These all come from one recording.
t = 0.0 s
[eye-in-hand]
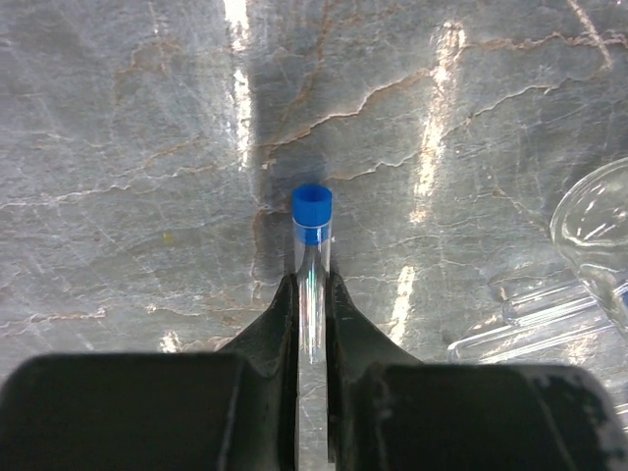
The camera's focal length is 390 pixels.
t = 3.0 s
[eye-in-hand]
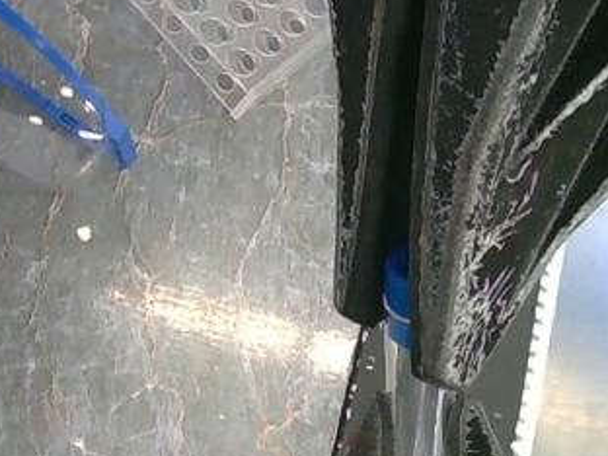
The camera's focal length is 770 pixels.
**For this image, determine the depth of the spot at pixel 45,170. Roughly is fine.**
In camera coordinates, the spot at pixel 45,170 has a depth of 385 mm.

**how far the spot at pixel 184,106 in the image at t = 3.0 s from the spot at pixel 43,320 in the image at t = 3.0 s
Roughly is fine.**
The 3D distance between the spot at pixel 184,106 in the image at t = 3.0 s and the spot at pixel 43,320 in the image at t = 3.0 s comes to 129 mm.

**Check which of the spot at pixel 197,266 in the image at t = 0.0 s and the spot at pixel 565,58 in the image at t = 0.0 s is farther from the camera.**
Checking the spot at pixel 197,266 in the image at t = 0.0 s against the spot at pixel 565,58 in the image at t = 0.0 s, the farther from the camera turns out to be the spot at pixel 197,266 in the image at t = 0.0 s.

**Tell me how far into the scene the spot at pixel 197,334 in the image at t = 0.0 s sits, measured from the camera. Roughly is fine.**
Measured from the camera, the spot at pixel 197,334 in the image at t = 0.0 s is 171 mm away.

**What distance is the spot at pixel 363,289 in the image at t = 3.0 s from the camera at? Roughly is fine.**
The spot at pixel 363,289 in the image at t = 3.0 s appears at a camera distance of 116 mm.

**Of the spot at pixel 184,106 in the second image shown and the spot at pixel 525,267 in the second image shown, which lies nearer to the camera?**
Between the spot at pixel 184,106 in the second image shown and the spot at pixel 525,267 in the second image shown, the one more in the foreground is the spot at pixel 525,267 in the second image shown.

